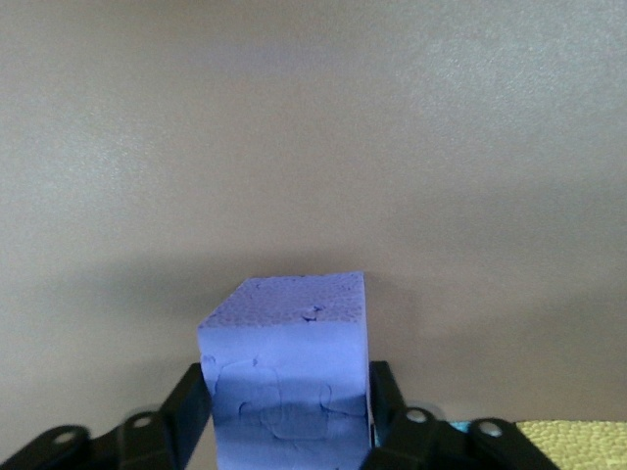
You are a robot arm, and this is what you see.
Estimate how far from the lens the purple block is. Roughly is fine.
13 cm
Which is closer to the camera if you compare the spot at pixel column 72, row 51 and the spot at pixel column 289, row 306?
the spot at pixel column 289, row 306
